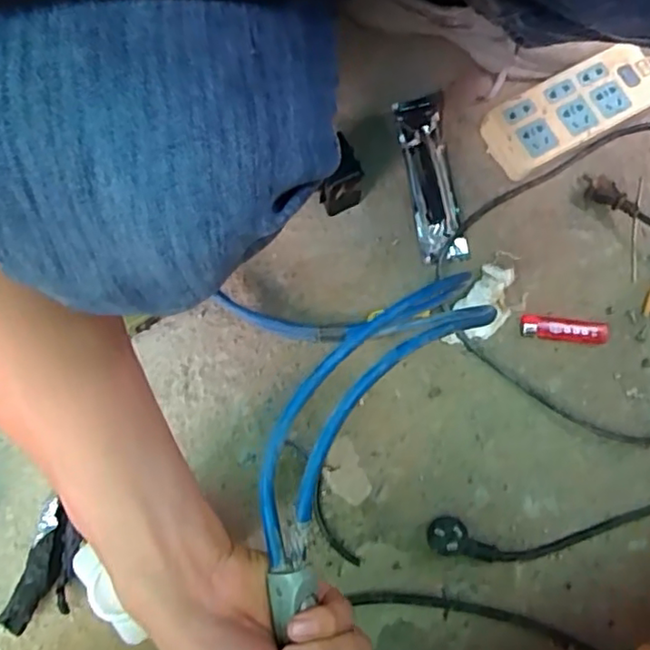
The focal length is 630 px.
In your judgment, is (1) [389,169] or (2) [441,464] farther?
(1) [389,169]

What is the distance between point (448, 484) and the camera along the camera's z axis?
585 millimetres

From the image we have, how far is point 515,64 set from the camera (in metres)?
0.653

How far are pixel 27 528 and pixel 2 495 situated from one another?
0.123 feet

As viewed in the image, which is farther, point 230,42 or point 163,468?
point 163,468

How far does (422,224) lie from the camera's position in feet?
2.079

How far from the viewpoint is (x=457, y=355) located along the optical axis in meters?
0.613

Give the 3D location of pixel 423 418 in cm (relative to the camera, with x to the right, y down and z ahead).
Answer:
(9.5, 9.0, 60.2)

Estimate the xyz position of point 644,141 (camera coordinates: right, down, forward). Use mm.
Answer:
(335, -193, 656)

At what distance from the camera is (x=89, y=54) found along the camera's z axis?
19.6cm

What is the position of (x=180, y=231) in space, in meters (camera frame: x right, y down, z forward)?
(-0.049, -0.032, 0.213)

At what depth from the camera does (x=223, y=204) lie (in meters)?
0.216

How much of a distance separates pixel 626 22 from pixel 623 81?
0.229 meters

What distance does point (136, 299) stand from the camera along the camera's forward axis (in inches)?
9.79

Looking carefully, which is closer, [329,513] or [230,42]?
[230,42]

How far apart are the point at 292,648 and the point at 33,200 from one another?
9.93 inches

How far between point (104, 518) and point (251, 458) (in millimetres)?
253

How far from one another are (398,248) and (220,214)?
43.7cm

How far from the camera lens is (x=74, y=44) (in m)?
0.197

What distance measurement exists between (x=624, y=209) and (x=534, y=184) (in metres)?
0.090

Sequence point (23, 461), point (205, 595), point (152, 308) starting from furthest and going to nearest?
point (23, 461), point (205, 595), point (152, 308)

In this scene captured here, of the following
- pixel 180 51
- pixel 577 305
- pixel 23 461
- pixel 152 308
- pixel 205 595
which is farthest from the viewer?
pixel 577 305

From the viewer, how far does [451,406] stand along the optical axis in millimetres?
604
